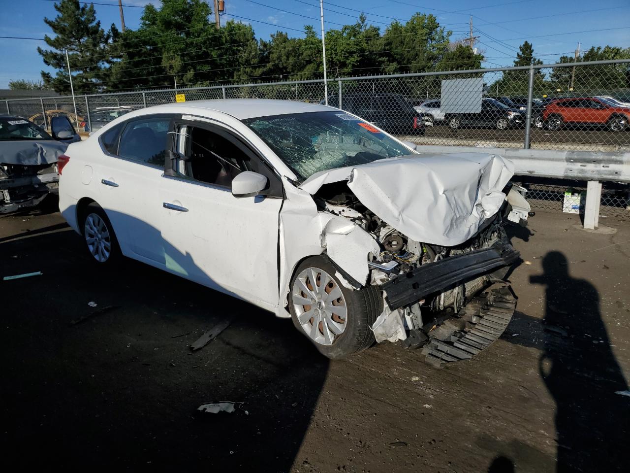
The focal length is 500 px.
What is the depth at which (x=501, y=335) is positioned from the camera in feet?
13.4

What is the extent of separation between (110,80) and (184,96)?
29859mm

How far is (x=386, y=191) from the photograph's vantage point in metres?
3.35

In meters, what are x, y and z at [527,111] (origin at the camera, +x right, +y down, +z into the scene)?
(3.13, -1.84, 7.30)

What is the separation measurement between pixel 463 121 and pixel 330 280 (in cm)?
738

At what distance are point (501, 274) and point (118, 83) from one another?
42.5m

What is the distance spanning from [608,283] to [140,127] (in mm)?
5028

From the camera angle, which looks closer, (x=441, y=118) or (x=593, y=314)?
(x=593, y=314)

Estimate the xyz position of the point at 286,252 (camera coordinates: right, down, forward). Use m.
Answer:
(-0.21, 0.11, 3.65)

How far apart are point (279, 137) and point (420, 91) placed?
758cm

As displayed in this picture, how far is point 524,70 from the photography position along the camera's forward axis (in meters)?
7.66

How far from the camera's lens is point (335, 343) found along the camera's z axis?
11.6 ft

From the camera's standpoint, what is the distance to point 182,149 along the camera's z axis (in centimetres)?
445

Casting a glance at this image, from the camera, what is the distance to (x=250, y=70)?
138 ft

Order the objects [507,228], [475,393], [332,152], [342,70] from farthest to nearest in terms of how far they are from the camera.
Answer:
[342,70], [507,228], [332,152], [475,393]

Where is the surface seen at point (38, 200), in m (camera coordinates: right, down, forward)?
(-4.48, -0.58, 8.05)

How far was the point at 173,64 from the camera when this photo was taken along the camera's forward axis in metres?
38.5

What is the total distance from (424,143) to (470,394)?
23.7 feet

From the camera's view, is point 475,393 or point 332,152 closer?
point 475,393

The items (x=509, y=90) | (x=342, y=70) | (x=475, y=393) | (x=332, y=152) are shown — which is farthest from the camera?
(x=342, y=70)

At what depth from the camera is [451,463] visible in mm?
2623

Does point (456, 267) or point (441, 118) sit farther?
point (441, 118)

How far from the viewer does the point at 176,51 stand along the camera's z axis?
42594mm
